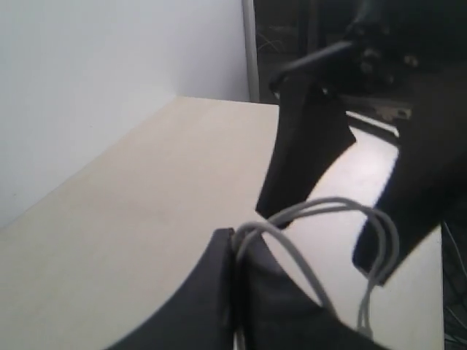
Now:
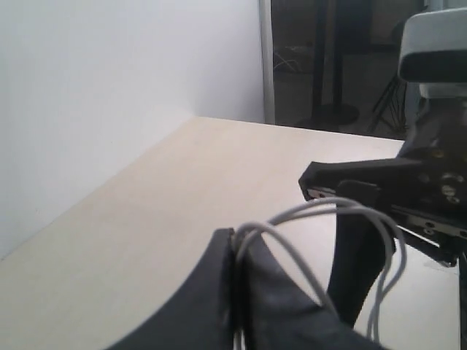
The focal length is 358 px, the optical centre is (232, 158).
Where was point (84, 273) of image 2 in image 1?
[66, 257]
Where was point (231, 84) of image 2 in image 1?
[214, 63]
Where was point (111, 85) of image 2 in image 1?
[87, 64]
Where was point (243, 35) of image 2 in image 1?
[224, 12]
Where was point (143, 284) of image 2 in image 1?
[127, 266]
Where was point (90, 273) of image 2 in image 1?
[72, 258]
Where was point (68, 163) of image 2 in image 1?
[45, 146]
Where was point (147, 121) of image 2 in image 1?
[127, 102]
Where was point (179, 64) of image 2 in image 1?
[159, 42]
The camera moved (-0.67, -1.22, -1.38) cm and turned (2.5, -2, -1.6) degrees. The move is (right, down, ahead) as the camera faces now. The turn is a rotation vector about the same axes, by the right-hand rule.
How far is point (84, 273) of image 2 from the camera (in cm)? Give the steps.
In image 1: (66, 257)
Lens distortion: small
With the camera's turn undone = (66, 257) rotated by (-2.5, 2, 1.6) degrees = (76, 268)
Parallax in x = 76 - 84 = -8 px, too small to triangulate
Estimated depth ~ 59.1 cm
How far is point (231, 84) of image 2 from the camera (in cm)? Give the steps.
In image 1: (214, 63)
Lens distortion: small
With the camera's turn undone = (214, 63) rotated by (-2.5, 2, 1.6) degrees = (229, 79)
Parallax in y = 79 - 84 = -5 px, too small to triangulate
Estimated depth ~ 130.1 cm
